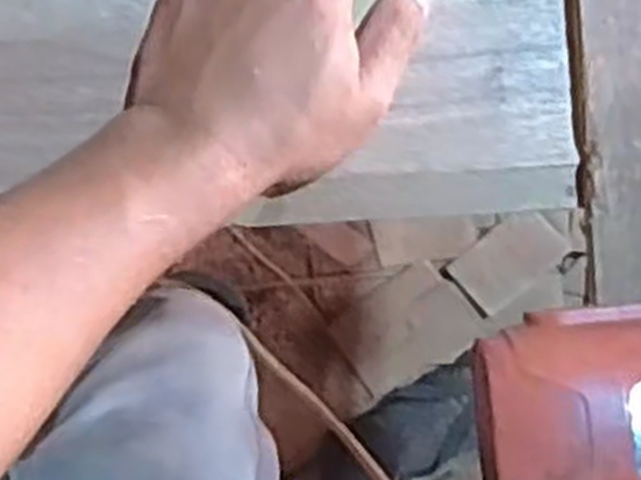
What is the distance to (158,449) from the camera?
62.8 cm

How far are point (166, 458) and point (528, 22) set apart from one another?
0.32 meters

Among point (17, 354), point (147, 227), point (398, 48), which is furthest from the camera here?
point (398, 48)

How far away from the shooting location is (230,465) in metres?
0.65

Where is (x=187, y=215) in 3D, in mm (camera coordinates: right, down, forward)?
(-53, -10, 422)

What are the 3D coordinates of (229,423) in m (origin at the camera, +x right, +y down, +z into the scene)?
(-0.061, 0.122, 0.723)

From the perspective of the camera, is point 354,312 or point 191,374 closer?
point 191,374

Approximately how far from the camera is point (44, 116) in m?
0.50

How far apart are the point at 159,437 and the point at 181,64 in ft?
0.90

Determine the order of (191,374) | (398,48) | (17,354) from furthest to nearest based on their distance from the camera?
(191,374), (398,48), (17,354)

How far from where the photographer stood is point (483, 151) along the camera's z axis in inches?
19.56

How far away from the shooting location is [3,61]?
0.49 metres

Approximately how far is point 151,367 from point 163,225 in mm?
353

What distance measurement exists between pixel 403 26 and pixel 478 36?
0.04 meters

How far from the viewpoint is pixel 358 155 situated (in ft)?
1.62

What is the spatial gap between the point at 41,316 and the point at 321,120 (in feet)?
0.47

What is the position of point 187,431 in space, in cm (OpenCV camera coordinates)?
(-8.2, 11.7, 65.8)

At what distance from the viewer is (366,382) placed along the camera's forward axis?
4.569 feet

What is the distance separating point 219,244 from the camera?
140.8cm

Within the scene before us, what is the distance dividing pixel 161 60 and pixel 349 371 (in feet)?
3.19

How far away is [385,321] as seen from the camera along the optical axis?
4.488 feet

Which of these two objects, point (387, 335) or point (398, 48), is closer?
point (398, 48)
